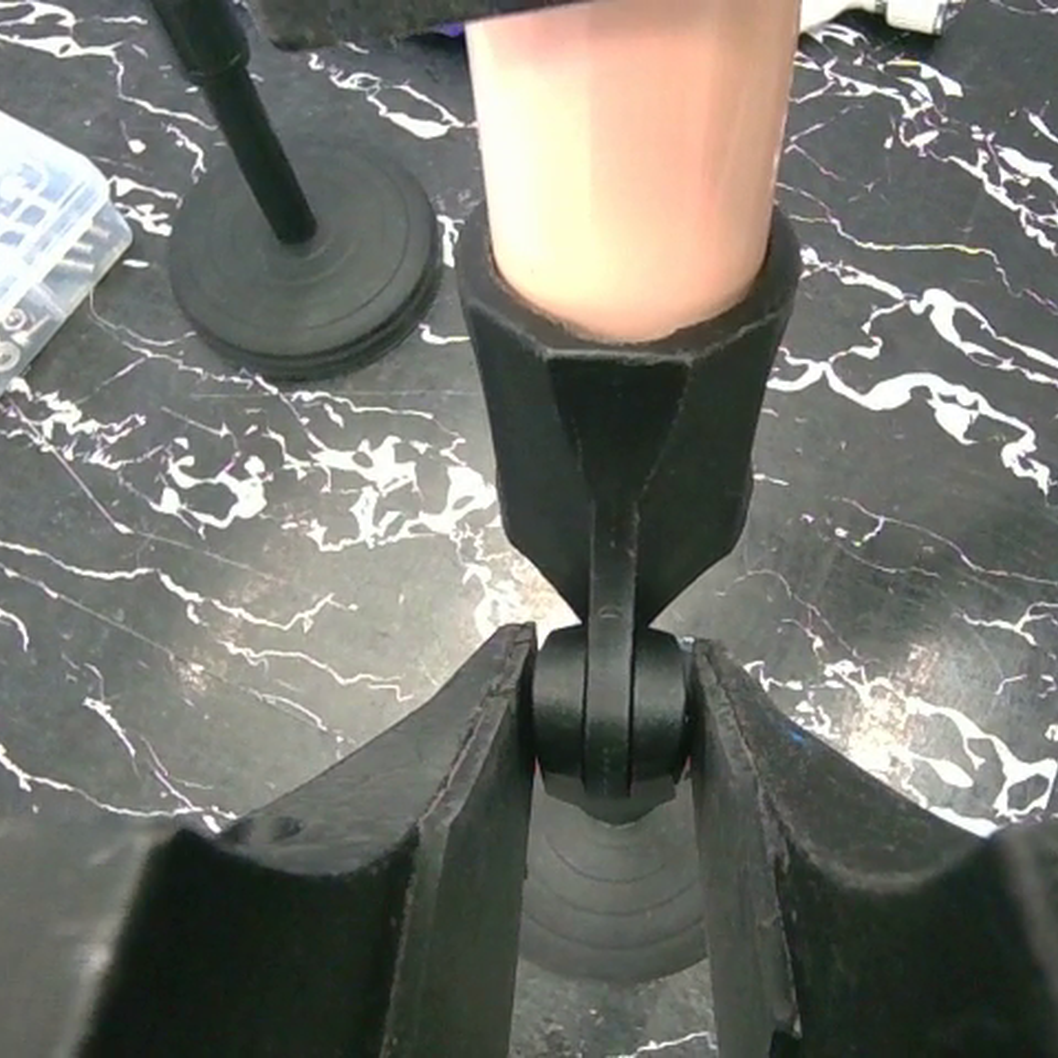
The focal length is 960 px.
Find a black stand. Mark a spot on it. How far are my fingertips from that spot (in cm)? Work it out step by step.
Where the fingertips would meet: at (611, 652), depth ≈ 14.9 cm
Black stand: at (303, 243), depth ≈ 37.5 cm
Ahead = object depth − fingertip depth = 37.5 − 14.9 = 22.6 cm
Right of the fingertips ≈ -12.5 cm
Down from the fingertips ≈ -13.4 cm
Distance = √(ahead² + right² + down²) = √(22.6² + (-12.5)² + (-13.4)²) = 29.1 cm
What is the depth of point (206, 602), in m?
0.351
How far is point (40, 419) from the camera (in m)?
0.370
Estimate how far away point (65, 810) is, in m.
0.327
